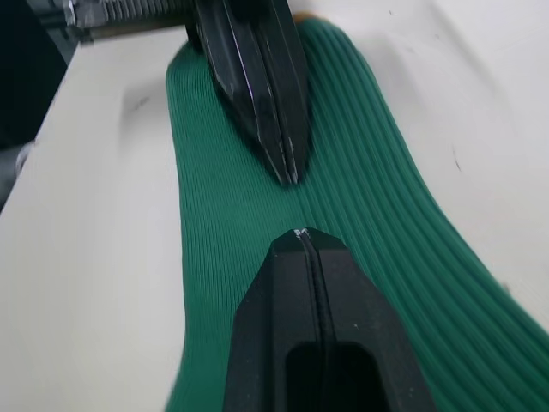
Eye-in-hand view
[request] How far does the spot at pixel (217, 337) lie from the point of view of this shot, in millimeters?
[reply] Around 88 millimeters.
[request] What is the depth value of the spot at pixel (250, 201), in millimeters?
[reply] 111 millimeters from the camera.
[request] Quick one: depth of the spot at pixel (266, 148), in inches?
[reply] The depth is 4.1 inches.
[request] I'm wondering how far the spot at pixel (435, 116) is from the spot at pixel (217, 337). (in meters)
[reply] I get 0.118 meters.
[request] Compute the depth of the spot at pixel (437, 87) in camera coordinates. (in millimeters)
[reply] Roughly 147 millimeters from the viewpoint.
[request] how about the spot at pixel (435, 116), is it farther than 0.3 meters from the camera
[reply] no
